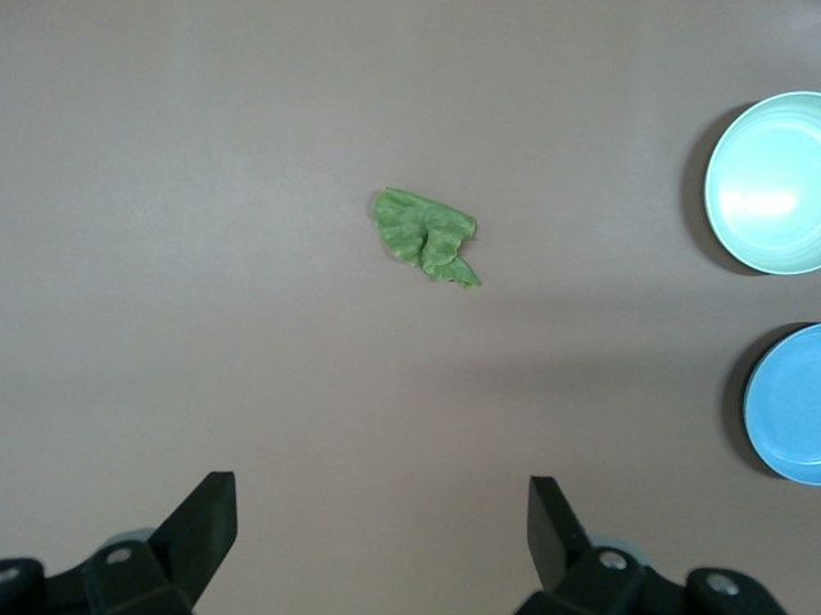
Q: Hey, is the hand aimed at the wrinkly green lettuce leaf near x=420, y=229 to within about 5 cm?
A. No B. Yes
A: A. No
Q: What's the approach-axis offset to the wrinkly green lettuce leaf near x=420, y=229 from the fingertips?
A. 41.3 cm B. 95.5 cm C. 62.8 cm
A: A. 41.3 cm
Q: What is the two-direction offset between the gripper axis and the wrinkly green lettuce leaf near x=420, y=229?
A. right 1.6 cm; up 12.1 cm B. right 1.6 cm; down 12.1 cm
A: A. right 1.6 cm; up 12.1 cm
